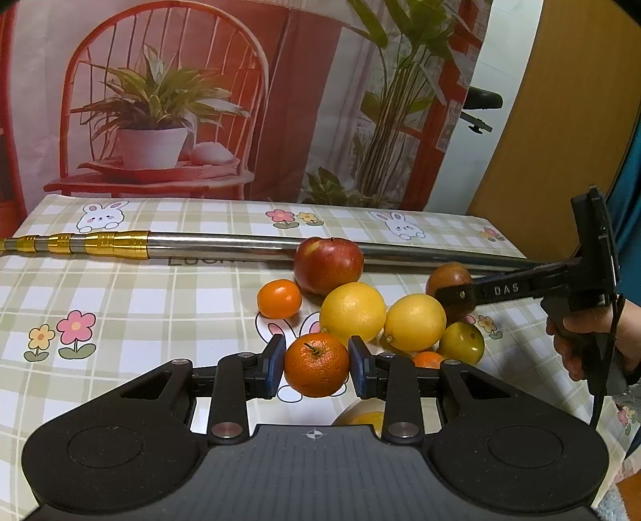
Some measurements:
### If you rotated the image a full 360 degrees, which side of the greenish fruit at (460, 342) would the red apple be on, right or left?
Left.

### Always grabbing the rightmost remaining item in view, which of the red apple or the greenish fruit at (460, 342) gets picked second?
The red apple.

